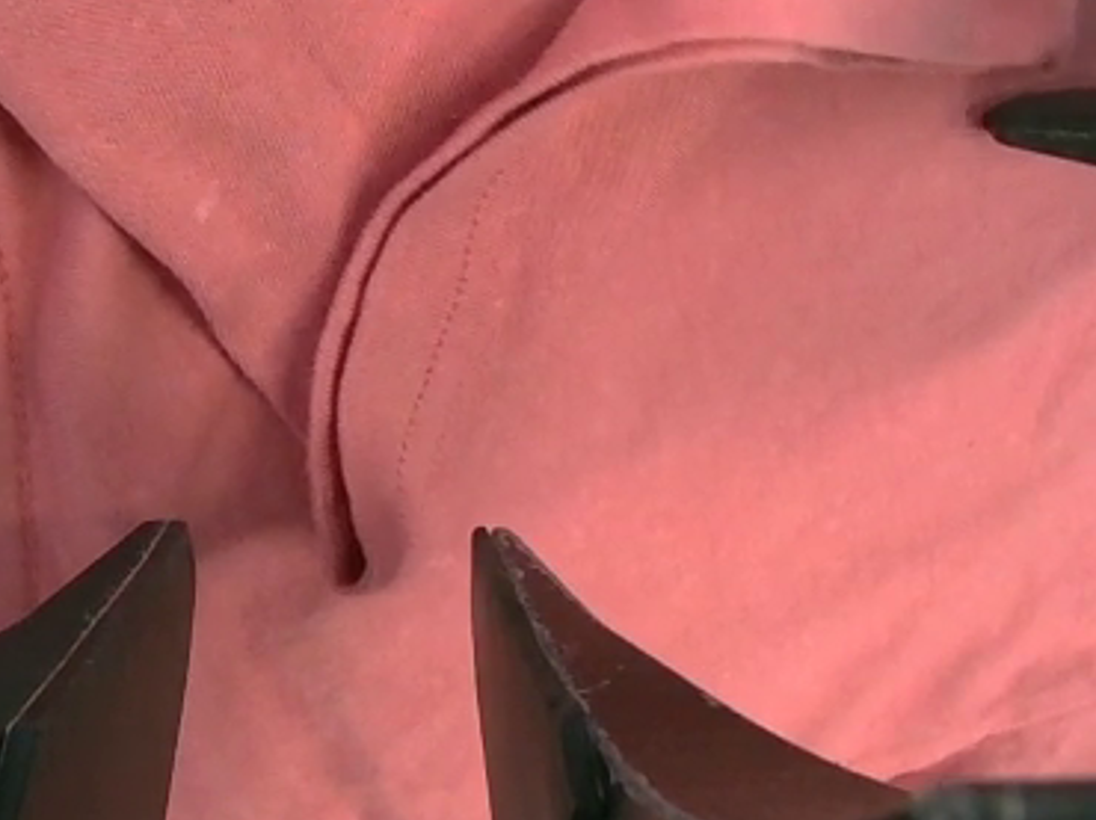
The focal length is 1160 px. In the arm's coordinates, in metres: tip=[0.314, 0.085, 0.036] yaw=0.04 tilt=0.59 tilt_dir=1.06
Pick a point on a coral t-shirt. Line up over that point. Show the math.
Coral t-shirt: pixel (345, 102)
Going straight down, the gripper lands at: (277, 465)
Gap right in the picture ≈ 0.009 m
Gap up in the picture ≈ 0.054 m
Picture right, in the arm's axes = (cos(yaw), sin(yaw)) = (cos(0.04), sin(0.04)) = (0.999, 0.040)
Picture up, in the arm's axes = (-sin(yaw), cos(yaw)) = (-0.040, 0.999)
Move = gap right × picture right + gap up × picture up = 0.009 × (0.999, 0.040) + 0.054 × (-0.040, 0.999) = (0.007, 0.054) m
Goal = tip + move = (0.314, 0.085) + (0.007, 0.054) = (0.321, 0.139) m
Distance to move = √(0.007² + 0.054²) = 0.054 m
Already lined up (within 0.02 m)? 0.054 ≥ 0.02, so no
